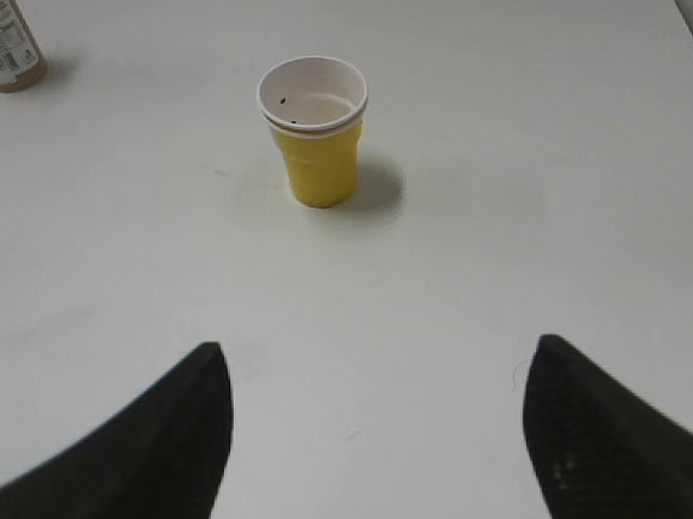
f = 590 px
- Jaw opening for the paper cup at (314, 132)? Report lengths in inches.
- 2.3 in
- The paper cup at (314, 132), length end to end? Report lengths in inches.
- 3.8 in
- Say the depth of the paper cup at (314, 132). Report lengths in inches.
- 14.0 in
